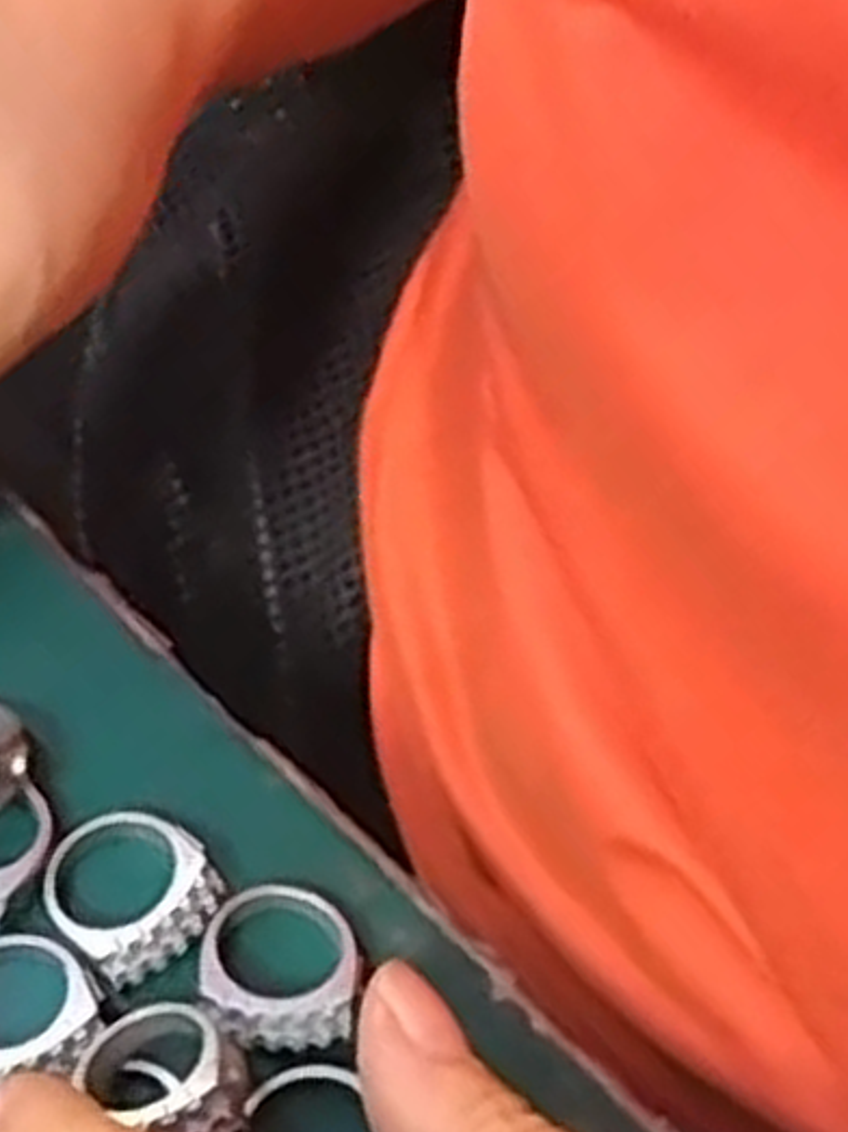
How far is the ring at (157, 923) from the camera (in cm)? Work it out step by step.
Endpoints: (75, 828), (189, 948)
Actual size ≈ 2.3 cm
Apparent size = √((189 − 75)² + (948 − 828)²) = 166 px
Focal length ≈ 1650 px
Depth = focal length × actual size ÷ apparent size = 1650 × 2.3 ÷ 166 = 22.9 cm
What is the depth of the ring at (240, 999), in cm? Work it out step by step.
Endpoints: (276, 882), (276, 1052)
Actual size ≈ 2.4 cm
Apparent size = 1052 − 882 = 170 px
Depth = focal length × actual size ÷ apparent size = 1650 × 2.4 ÷ 170 = 23.3 cm
